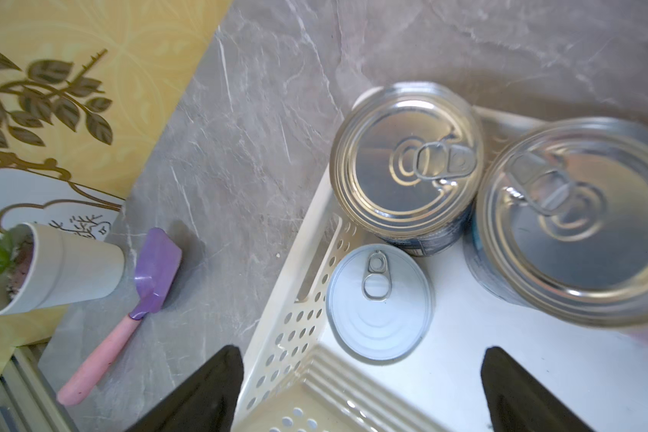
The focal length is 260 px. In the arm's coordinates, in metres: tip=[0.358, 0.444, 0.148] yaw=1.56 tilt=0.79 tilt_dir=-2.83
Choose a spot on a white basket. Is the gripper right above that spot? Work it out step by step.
White basket: pixel (312, 394)
Where the gripper would land: (396, 331)
Error right in the image ≈ -0.090 m
Error up in the image ≈ -0.062 m
Image right, in the arm's axes = (cos(yaw), sin(yaw)) = (cos(1.56), sin(1.56)) = (0.011, 1.000)
Image up, in the arm's axes = (-sin(yaw), cos(yaw)) = (-1.000, 0.011)
Move = error right × image right + error up × image up = -0.090 × (0.011, 1.000) + (-0.062) × (-1.000, 0.011) = (0.061, -0.091) m
Target = tip + move = (0.358, 0.444) + (0.061, -0.091) = (0.419, 0.353) m
Length of the move = √(0.061² + (-0.091)²) = 0.110 m
Lined up (within 0.02 m)? 0.110 ≥ 0.02, so no
